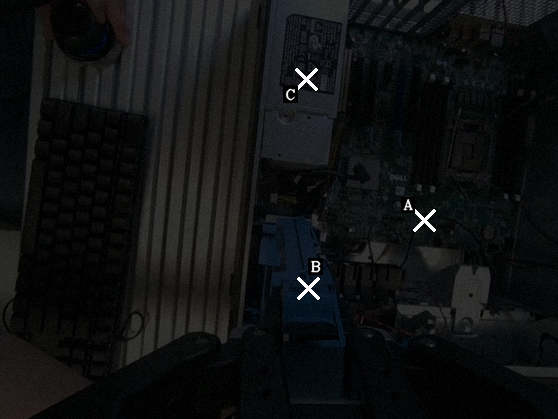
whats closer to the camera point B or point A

point B

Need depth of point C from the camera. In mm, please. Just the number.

305

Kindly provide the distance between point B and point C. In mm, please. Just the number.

232

